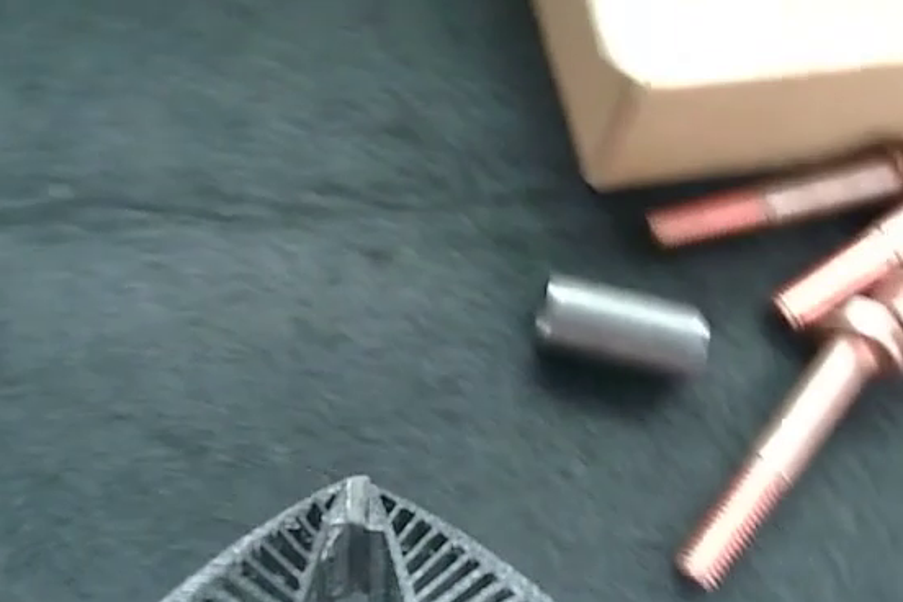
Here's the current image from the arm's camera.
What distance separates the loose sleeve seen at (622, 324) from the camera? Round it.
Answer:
Around 15 cm.
